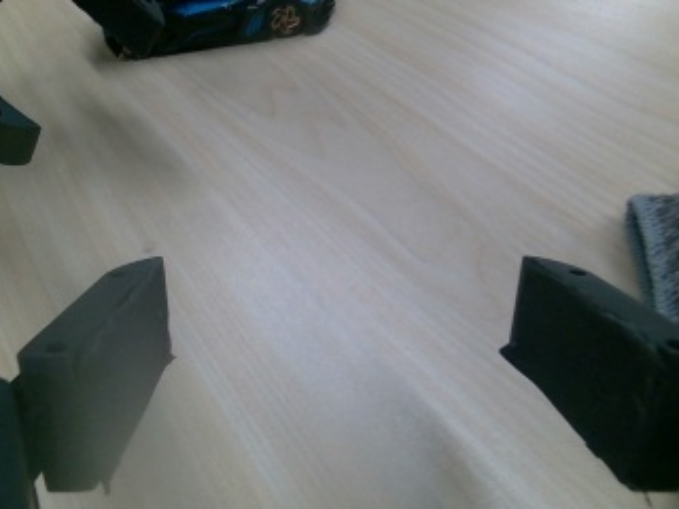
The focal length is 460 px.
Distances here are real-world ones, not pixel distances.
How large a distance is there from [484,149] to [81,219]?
18.4 centimetres

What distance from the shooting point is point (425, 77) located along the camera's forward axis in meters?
0.246

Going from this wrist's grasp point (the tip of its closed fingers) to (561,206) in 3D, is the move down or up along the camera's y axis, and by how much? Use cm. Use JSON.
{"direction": "up", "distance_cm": 2.6}

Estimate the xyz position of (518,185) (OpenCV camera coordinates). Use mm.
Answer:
(75, -29, 200)

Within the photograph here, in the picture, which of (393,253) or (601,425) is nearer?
(601,425)

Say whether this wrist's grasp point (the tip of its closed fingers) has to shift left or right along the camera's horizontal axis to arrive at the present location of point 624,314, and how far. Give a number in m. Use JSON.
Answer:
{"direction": "right", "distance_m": 0.045}

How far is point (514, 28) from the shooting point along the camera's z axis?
26.9 centimetres

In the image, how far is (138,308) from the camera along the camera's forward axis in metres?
0.079

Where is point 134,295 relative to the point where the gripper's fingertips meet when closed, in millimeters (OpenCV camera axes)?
(-35, 1, -35)

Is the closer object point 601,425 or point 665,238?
point 601,425

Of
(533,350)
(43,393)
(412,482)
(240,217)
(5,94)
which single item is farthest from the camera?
(5,94)

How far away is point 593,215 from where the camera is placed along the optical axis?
0.190 m

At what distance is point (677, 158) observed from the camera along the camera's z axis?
0.675 ft

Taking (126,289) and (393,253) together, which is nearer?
(126,289)

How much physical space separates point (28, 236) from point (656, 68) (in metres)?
0.310

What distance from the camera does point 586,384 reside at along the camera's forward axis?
0.081m

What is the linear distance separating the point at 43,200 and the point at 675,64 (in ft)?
1.036

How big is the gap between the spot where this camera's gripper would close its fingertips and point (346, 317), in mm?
57

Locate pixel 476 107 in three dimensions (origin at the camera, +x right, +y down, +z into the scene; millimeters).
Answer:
(66, -72, 231)

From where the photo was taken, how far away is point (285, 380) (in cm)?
15.4

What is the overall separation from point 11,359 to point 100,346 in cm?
13.1

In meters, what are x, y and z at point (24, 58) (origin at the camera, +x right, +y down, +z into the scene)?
(-0.203, -0.127, 0.279)

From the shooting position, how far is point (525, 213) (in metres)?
0.192

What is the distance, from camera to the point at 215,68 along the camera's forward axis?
0.260 meters

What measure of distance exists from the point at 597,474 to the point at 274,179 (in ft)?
0.518

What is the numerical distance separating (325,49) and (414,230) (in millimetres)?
138

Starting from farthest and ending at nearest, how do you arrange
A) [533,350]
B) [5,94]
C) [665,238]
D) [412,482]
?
[5,94] > [665,238] > [412,482] > [533,350]
